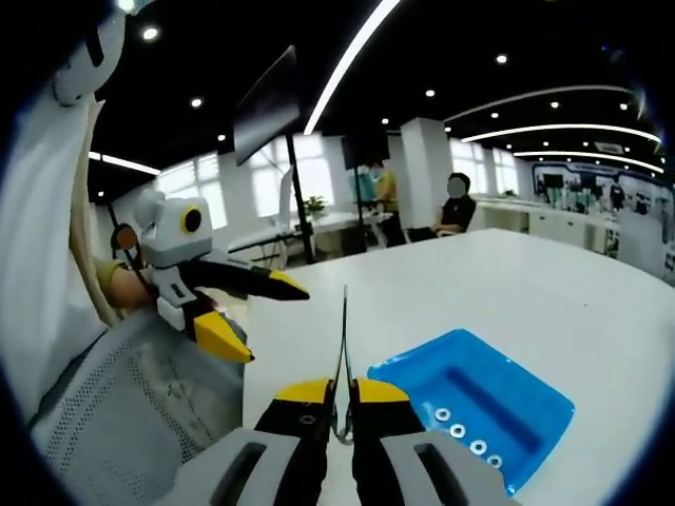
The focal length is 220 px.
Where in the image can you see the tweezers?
[343,327]

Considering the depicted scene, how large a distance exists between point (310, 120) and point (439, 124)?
2.448 metres

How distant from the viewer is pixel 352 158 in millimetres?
1772

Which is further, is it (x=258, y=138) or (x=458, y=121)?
(x=458, y=121)

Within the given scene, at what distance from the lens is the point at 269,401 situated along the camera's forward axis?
0.220m

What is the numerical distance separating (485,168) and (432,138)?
2583 millimetres

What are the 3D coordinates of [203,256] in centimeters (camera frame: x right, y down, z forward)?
(-15.1, -1.5, 21.1)

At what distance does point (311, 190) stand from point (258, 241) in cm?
365.6

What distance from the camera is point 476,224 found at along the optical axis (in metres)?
2.612

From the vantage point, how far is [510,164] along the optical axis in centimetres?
470.9

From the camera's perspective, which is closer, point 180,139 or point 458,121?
point 180,139

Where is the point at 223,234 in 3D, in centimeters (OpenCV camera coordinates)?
(-228.4, -69.5, 386.2)

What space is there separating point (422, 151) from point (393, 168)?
97.9cm

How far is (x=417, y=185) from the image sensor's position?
12.900ft

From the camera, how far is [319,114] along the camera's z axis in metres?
2.952

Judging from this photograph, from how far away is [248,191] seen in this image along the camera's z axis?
12.457ft

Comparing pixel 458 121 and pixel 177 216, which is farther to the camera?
pixel 458 121

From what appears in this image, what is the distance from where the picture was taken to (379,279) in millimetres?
542
